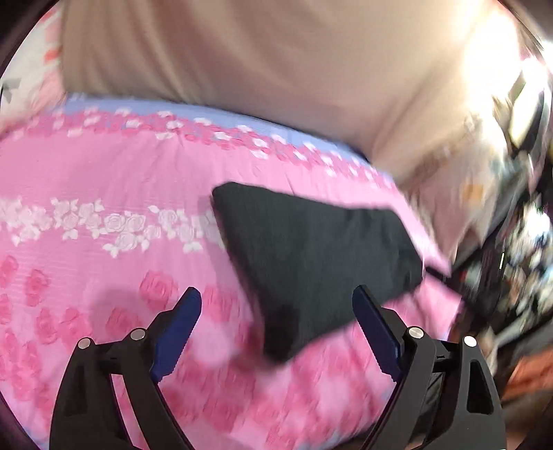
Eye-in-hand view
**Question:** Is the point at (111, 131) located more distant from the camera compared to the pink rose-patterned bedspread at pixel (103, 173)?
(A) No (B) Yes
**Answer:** (B) Yes

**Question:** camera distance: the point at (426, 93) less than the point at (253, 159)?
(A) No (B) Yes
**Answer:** (A) No

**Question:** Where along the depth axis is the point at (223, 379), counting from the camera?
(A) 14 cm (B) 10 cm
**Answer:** (A) 14 cm

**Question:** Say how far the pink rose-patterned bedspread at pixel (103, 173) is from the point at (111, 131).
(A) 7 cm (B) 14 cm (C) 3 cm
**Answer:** (B) 14 cm

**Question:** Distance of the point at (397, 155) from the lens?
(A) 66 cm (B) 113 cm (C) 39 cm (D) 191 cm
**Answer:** (A) 66 cm

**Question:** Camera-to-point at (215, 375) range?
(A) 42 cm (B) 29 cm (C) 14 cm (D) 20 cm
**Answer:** (C) 14 cm

